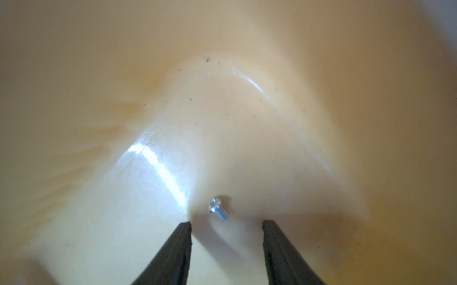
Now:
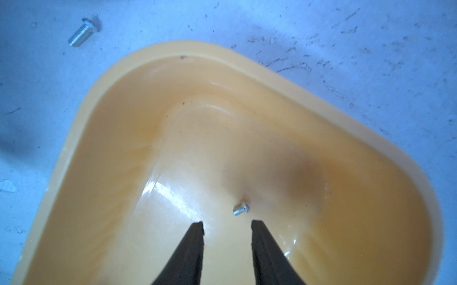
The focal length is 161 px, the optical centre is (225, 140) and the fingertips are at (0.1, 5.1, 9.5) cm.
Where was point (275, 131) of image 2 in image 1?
[317, 144]
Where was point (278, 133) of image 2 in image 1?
[320, 148]
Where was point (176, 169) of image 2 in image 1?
[170, 147]
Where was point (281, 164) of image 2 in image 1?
[308, 189]
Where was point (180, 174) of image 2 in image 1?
[173, 155]
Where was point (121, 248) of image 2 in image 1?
[71, 221]
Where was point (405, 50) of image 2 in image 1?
out of view
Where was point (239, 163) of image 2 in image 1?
[255, 169]
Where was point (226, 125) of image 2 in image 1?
[255, 113]
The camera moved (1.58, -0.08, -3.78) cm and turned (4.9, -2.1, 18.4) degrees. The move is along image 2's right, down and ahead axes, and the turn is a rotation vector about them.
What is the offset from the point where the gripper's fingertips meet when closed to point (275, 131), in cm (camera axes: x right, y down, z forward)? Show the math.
Same point in image 1: (317, 144)
Lens distortion: small
Corrected for the turn = (317, 144) rotated by (-4.9, 2.1, -18.4) degrees = (323, 127)
Shift in x = 323 - 275 = 48 px
Pixels from centre = 323 - 225 = 98 px
Depth = (focal length · move right - pixels from centre · move ahead) / shift = (161 · 1.58 - 98 · (-3.78)) / 48 = (254.38 - (-370.44)) / 48 = 624.82 / 48 = 13.0 cm
Right of the camera = (x - centre x) · depth / focal length = (275 - 225) · 13.0 / 161 = 4.0 cm
Down from the camera = (y - centre y) · depth / focal length = (131 - 140) · 13.0 / 161 = -0.7 cm
Offset = (right, down, depth) - fingertips = (4.0, -0.7, 13.0) - (0.1, 5.1, 9.5) = (3.9, -5.8, 3.5) cm
Is that point where the fingertips would close? no
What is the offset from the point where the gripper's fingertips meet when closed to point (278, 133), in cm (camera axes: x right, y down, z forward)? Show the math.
Same point in image 1: (320, 148)
Lens distortion: small
Corrected for the turn = (320, 148) rotated by (-4.9, 2.1, -18.4) degrees = (328, 130)
Shift in x = 328 - 278 = 50 px
Pixels from centre = 328 - 225 = 103 px
Depth = (focal length · move right - pixels from centre · move ahead) / shift = (161 · 1.58 - 103 · (-3.78)) / 50 = (254.38 - (-389.34)) / 50 = 643.72 / 50 = 12.9 cm
Right of the camera = (x - centre x) · depth / focal length = (278 - 225) · 12.9 / 161 = 4.2 cm
Down from the camera = (y - centre y) · depth / focal length = (133 - 140) · 12.9 / 161 = -0.6 cm
Offset = (right, down, depth) - fingertips = (4.2, -0.6, 12.9) - (0.1, 5.1, 9.5) = (4.1, -5.7, 3.4) cm
Is that point where the fingertips would close? no
